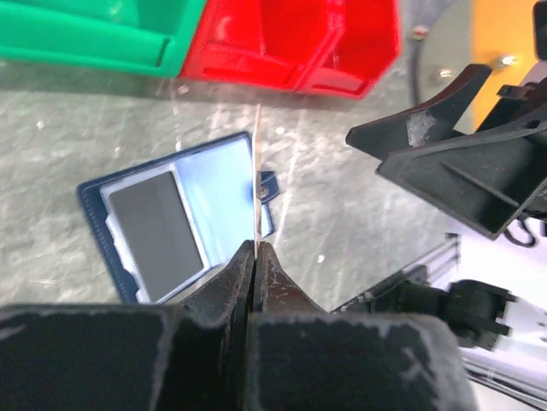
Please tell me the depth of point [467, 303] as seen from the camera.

Approximately 44.4 cm.

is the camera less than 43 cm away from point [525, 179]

Yes.

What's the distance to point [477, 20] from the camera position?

Approximately 46.5 cm.

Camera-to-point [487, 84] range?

Approximately 46.6 cm.

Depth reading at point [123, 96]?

Approximately 23.6 cm.

